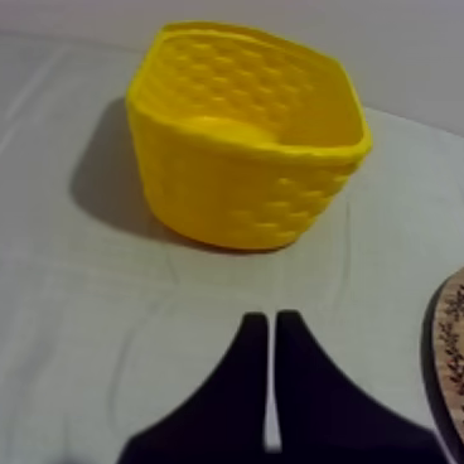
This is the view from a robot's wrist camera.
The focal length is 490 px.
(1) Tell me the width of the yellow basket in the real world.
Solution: 17.6 cm
